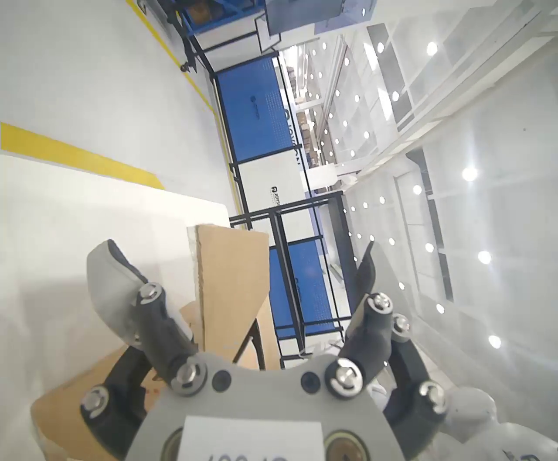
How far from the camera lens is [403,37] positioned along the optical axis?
377.2 centimetres

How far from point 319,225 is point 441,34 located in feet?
13.207

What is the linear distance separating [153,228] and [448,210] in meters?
5.968

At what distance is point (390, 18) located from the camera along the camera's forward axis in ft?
8.695

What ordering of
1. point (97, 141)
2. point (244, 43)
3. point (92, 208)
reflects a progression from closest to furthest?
point (92, 208) < point (97, 141) < point (244, 43)

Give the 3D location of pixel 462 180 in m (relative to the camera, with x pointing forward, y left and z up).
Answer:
(4.086, -4.040, 1.110)

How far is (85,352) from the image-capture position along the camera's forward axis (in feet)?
0.674

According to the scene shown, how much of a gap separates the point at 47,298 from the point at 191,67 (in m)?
2.907

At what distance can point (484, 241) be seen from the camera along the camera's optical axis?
3856 millimetres

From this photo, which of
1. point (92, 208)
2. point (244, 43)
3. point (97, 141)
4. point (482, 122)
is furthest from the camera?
point (482, 122)

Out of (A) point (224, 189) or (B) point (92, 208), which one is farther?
(A) point (224, 189)

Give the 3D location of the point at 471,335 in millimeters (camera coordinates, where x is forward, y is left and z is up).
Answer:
(4297, -4543, -2234)

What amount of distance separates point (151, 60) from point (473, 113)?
5314mm

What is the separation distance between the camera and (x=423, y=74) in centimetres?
383.2

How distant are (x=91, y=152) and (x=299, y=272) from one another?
2698 millimetres

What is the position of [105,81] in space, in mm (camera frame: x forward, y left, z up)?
(1174, 971, 922)

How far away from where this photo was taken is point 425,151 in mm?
4786

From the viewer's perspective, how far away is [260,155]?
10.158ft

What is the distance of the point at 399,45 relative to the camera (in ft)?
12.903

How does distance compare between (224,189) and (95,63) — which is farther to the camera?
(224,189)

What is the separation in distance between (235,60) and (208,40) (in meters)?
0.495

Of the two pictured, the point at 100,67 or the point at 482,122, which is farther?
the point at 482,122

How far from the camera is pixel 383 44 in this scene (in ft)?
13.807
